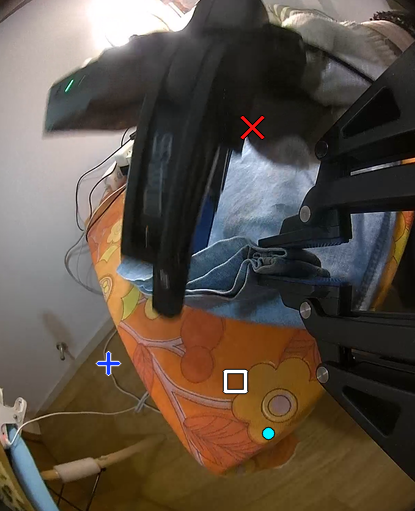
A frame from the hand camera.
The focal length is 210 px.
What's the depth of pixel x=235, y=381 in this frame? roughly 5.3 inches
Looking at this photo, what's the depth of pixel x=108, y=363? roughly 25.1 inches
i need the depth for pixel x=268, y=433 roughly 3.9 inches
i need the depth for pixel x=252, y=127 roughly 3.0 inches
